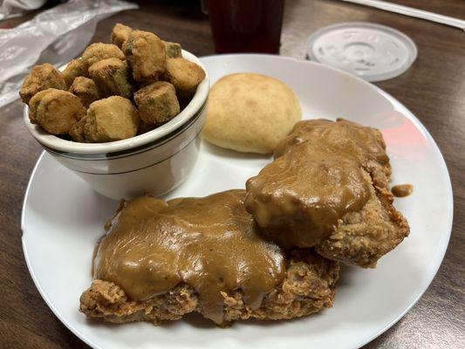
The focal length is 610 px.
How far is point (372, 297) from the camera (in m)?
0.316
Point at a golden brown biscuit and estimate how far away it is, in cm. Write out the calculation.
Pixel: (250, 112)
Edge pixels: (207, 119), (299, 106)
Apparent size = √((299 − 207)² + (119 − 106)²) = 93 px
Actual size ≈ 6.2 cm
Depth = focal length × actual size ÷ apparent size = 610 × 6.2 ÷ 93 = 40.7 cm
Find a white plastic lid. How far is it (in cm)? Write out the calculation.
Pixel: (363, 50)
Edge pixels: (307, 42), (415, 57)
Apparent size = √((415 − 307)² + (57 − 42)²) = 109 px
Actual size ≈ 9.4 cm
Depth = focal length × actual size ÷ apparent size = 610 × 9.4 ÷ 109 = 52.6 cm
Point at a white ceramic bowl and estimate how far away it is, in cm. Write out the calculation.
Pixel: (137, 152)
Edge pixels: (62, 164), (200, 136)
Apparent size = √((200 − 62)² + (164 − 136)²) = 141 px
Actual size ≈ 7.9 cm
Depth = focal length × actual size ÷ apparent size = 610 × 7.9 ÷ 141 = 34.2 cm
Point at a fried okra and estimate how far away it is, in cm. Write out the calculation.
Pixel: (56, 111)
Edge pixels: (30, 108), (85, 113)
Apparent size = √((85 − 30)² + (113 − 108)²) = 55 px
Actual size ≈ 2.9 cm
Depth = focal length × actual size ÷ apparent size = 610 × 2.9 ÷ 55 = 32.2 cm
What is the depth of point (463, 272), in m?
0.346
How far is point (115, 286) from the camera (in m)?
0.311
